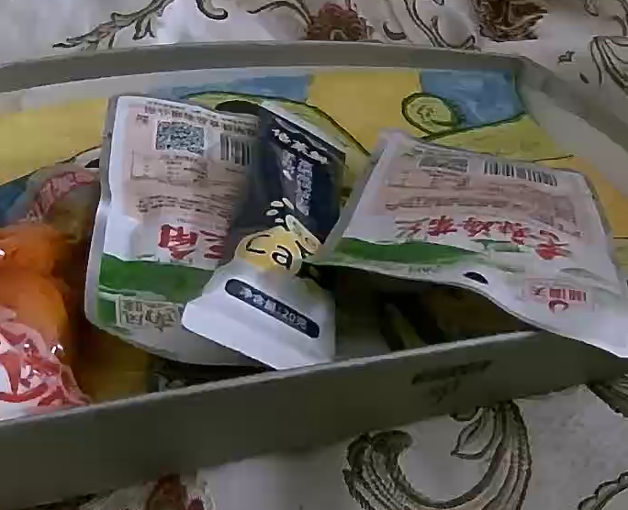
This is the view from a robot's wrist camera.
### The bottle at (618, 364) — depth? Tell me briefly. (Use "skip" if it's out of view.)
skip

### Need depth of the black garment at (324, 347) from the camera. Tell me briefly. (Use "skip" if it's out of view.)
skip

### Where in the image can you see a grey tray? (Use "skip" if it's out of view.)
(331, 424)

